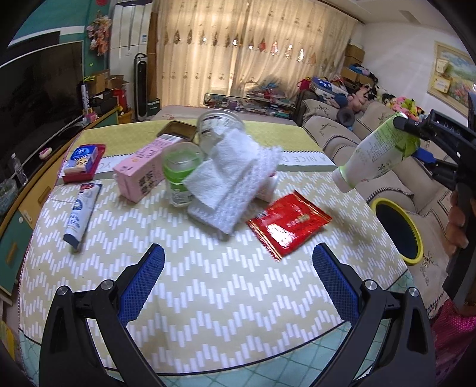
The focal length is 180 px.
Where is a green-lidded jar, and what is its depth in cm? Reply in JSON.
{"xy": [180, 173], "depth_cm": 20.7}
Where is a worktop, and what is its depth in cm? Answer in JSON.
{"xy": [208, 298], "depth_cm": 16.2}
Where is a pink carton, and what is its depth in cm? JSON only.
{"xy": [146, 171], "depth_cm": 22.8}
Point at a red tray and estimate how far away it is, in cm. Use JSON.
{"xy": [85, 176], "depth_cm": 23.7}
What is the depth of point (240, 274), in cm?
18.6
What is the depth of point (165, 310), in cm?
14.3
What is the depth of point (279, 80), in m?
2.36
